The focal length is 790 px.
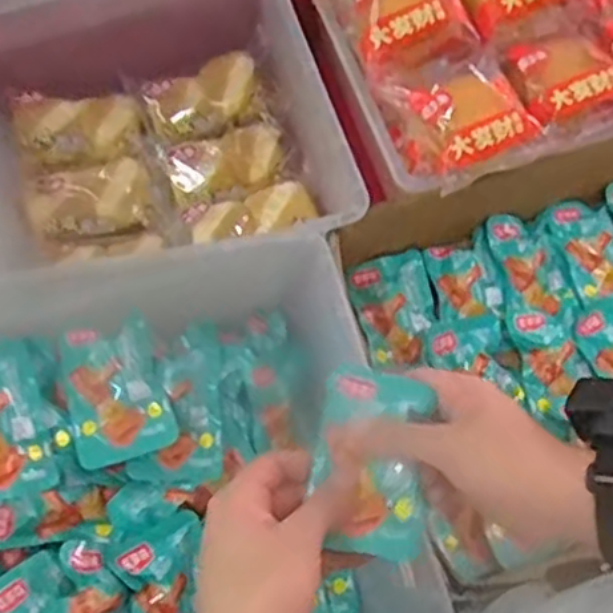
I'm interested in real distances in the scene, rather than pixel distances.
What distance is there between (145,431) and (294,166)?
30.3cm

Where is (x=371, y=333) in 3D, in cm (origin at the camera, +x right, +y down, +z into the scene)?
(5.2, 2.1, 63.5)

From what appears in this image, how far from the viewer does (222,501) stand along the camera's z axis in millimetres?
431

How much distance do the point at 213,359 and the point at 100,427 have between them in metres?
0.095

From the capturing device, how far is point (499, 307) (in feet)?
2.118

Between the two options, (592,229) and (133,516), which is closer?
(133,516)

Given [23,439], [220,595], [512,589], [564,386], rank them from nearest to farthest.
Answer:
1. [220,595]
2. [512,589]
3. [23,439]
4. [564,386]

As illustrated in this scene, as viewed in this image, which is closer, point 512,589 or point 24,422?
point 512,589

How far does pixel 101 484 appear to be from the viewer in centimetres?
56.2

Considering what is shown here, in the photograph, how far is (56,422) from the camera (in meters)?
0.563

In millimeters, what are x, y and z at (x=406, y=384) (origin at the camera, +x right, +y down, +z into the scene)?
(60, 47, 475)

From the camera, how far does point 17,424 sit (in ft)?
1.803

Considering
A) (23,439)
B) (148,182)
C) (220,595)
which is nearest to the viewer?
(220,595)

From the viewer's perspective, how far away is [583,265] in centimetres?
65.1

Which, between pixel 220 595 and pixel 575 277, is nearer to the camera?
pixel 220 595

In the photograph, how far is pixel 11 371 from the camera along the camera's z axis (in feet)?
1.816

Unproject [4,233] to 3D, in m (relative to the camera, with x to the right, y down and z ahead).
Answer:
(-0.245, -0.059, 0.653)

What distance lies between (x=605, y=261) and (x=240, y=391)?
0.319 meters

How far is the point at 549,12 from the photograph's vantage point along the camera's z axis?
644mm

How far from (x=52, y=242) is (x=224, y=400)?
22.8 centimetres

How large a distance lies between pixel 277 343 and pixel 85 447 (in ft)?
0.545

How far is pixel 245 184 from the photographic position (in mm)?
740

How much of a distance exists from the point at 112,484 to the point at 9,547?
77mm
